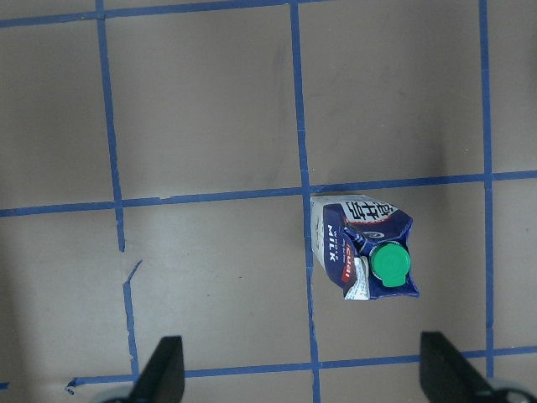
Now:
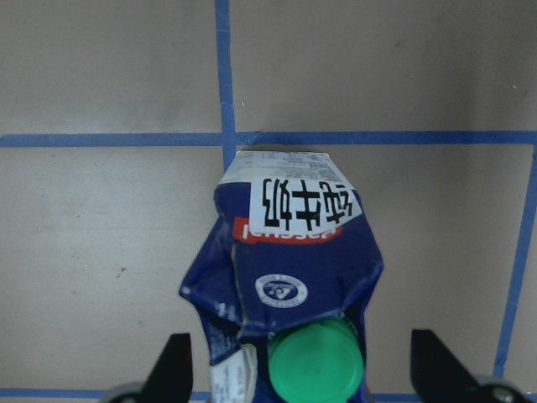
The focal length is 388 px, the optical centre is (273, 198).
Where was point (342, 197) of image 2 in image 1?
[386, 206]
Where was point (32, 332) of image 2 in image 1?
[177, 327]
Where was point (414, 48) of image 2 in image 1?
[407, 133]
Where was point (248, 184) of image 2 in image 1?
[339, 204]
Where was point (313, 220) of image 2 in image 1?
[375, 216]
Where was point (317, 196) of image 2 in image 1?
[374, 207]
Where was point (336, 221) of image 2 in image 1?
[386, 214]
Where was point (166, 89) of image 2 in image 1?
[269, 164]
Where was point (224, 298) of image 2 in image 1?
[356, 234]
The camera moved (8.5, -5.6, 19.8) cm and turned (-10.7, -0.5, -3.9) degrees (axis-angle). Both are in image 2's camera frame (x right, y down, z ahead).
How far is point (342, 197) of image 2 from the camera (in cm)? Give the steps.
Same point in image 1: (386, 206)
Lens distortion: small
With the camera's turn undone = (386, 206) rotated by (10.7, 0.5, 3.9) degrees = (393, 141)
Shift in y = 141 - 197 = -56 px
Pixels from centre = 141 - 198 = -57 px
Depth = (focal length * move down - pixels from centre * move ahead) / shift = (388 * (-5.6) - (-57) * 19.8) / (-56) = (-2172.8 - (-1128.6)) / (-56) = -1044.2 / (-56) = 18.6 cm
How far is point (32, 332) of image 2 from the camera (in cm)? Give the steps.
Same point in image 1: (177, 327)
Lens distortion: small
With the camera's turn undone = (177, 327) rotated by (10.7, 0.5, 3.9) degrees = (179, 244)
Shift in x = 179 - 32 = 147 px
Pixels from centre = 179 - 273 = -94 px
Depth = (focal length * move right - pixels from centre * move ahead) / shift = (388 * 8.5 - (-94) * 19.8) / 147 = (3298 - (-1861.2)) / 147 = 5159.2 / 147 = 35.1 cm
